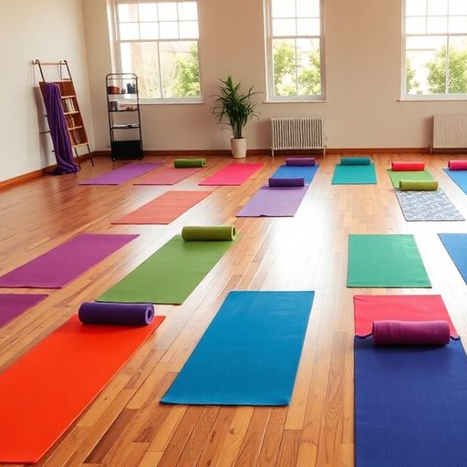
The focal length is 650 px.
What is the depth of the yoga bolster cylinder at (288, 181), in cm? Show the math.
Opposite edges: (268, 182), (304, 182)
Real size ~ 40.6 cm
Size in pixels = 304 - 268 = 36 px
Distance from the camera = focal length * real size / size in pixels = 650 * 40.6 / 36 = 733.1 cm
